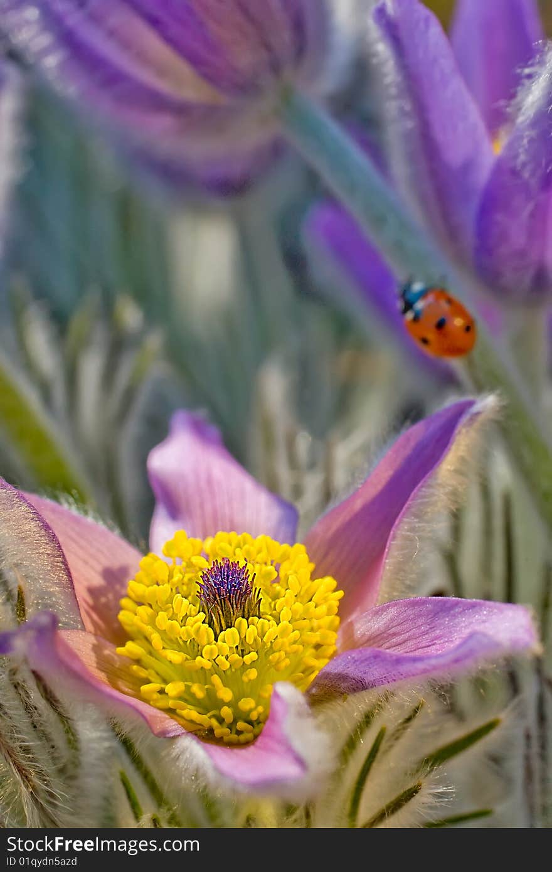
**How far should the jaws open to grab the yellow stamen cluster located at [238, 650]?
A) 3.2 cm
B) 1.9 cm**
B) 1.9 cm

